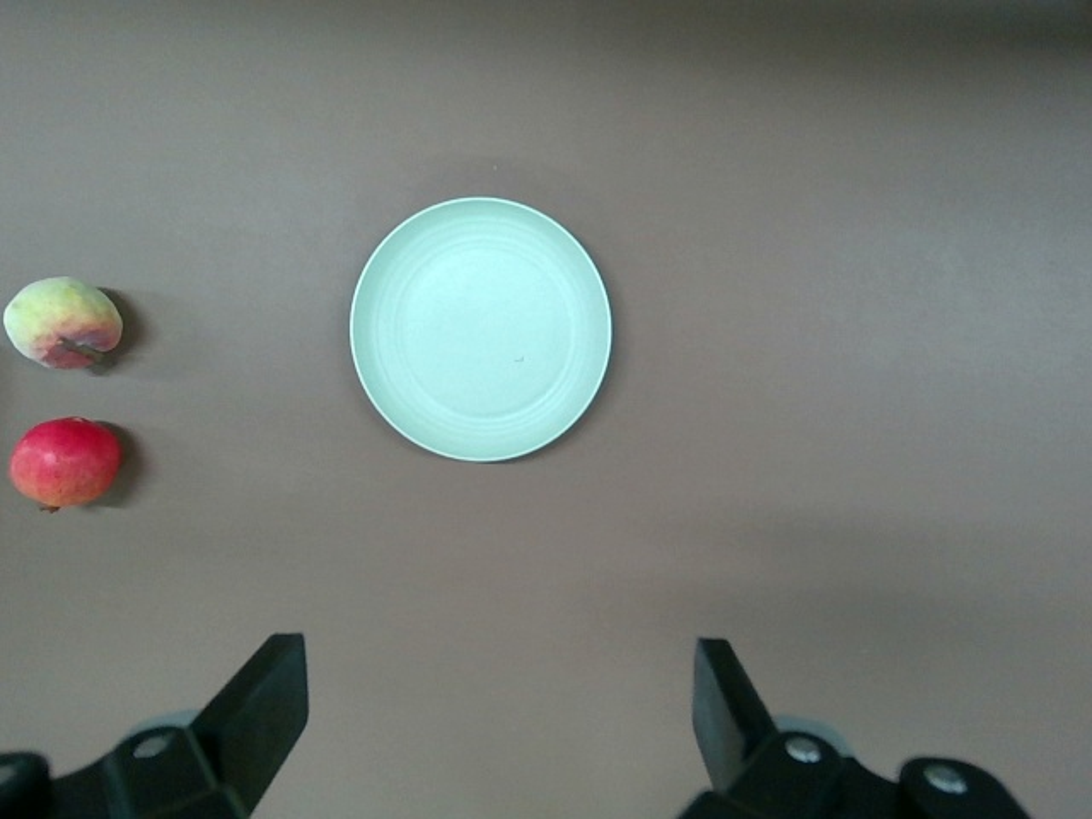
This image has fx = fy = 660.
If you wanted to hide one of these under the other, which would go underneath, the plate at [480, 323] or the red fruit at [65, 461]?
the red fruit
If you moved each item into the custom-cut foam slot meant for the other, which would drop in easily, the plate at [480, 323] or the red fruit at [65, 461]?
the red fruit
